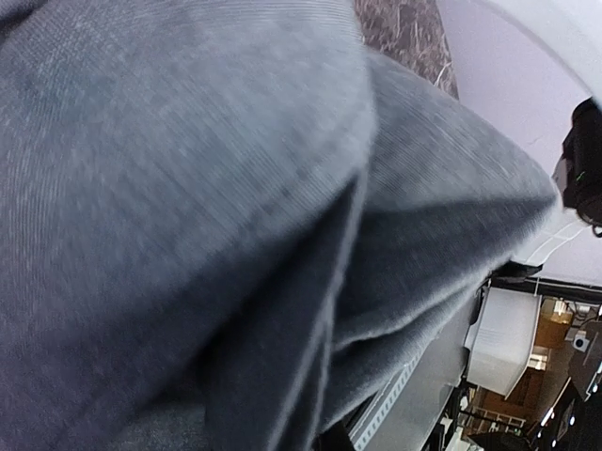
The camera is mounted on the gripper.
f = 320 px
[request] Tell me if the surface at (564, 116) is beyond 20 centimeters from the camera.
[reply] yes
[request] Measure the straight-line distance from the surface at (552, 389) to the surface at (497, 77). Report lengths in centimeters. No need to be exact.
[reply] The distance is about 322 centimeters.
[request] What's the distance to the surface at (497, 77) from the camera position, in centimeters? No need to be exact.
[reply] I'd say 46 centimeters.
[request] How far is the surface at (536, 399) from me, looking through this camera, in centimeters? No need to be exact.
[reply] Close to 233 centimeters.
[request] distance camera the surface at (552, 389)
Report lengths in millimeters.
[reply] That's 2091 millimeters.
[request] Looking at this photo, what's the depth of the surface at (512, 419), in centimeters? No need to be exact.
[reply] Looks like 245 centimeters.
